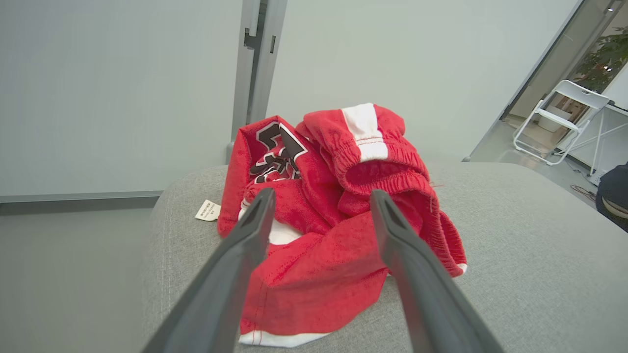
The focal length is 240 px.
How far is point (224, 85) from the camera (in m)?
0.54
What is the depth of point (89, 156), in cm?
51.7
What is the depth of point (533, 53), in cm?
81.8
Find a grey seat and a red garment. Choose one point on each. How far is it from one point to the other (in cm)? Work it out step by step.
Grey seat: at (543, 282), depth ≈ 32.1 cm
Red garment: at (326, 294), depth ≈ 18.5 cm
Gap in the image plane ≈ 31.6 cm
Depth gap = 32.1 - 18.5 = 13.6 cm
Total distance = sqrt(gap in the image plane^2 + depth gap^2) = sqrt(31.6^2 + 13.6^2) = 34.4 cm
